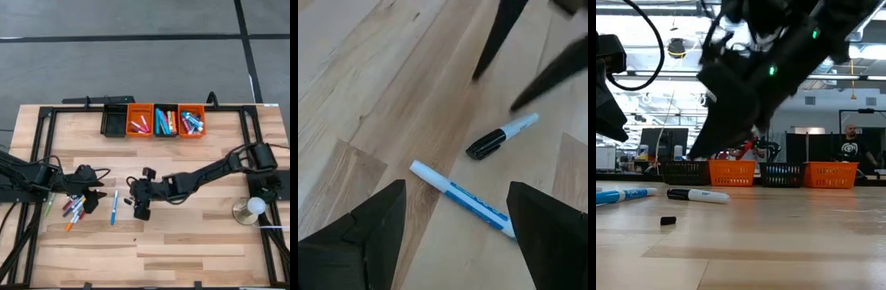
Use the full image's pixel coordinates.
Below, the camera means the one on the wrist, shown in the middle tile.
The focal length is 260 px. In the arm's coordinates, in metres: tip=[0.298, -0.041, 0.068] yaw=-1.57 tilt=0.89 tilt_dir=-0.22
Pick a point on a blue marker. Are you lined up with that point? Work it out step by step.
Blue marker: at (466, 198)
Going straight down, the gripper lands at: (419, 230)
Error right in the image ≈ 0.031 m
Error up in the image ≈ 0.022 m
Image right, in the arm's axes = (cos(yaw), sin(yaw)) = (cos(-1.57), sin(-1.57)) = (0.001, -1.000)
Image up, in the arm's axes = (-sin(yaw), cos(yaw)) = (1.000, 0.001)
Move = error right × image right + error up × image up = 0.031 × (0.001, -1.000) + 0.022 × (1.000, 0.001) = (0.022, -0.031) m
Target = tip + move = (0.298, -0.041) + (0.022, -0.031) = (0.320, -0.072) m
Length of the move = √(0.022² + (-0.031)²) = 0.038 m
Lined up (within 0.02 m)? 0.038 ≥ 0.02, so no
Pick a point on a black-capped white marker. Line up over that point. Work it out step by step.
Black-capped white marker: at (502, 136)
Going straight down, the gripper lands at: (419, 230)
Error right in the image ≈ 0.065 m
Error up in the image ≈ 0.077 m
Image right, in the arm's axes = (cos(yaw), sin(yaw)) = (cos(-1.57), sin(-1.57)) = (0.001, -1.000)
Image up, in the arm's axes = (-sin(yaw), cos(yaw)) = (1.000, 0.001)
Move = error right × image right + error up × image up = 0.065 × (0.001, -1.000) + 0.077 × (1.000, 0.001) = (0.077, -0.065) m
Target = tip + move = (0.298, -0.041) + (0.077, -0.065) = (0.375, -0.106) m
Length of the move = √(0.077² + (-0.065)²) = 0.101 m
Lined up before moving (within 0.02 m)? 0.101 ≥ 0.02, so no
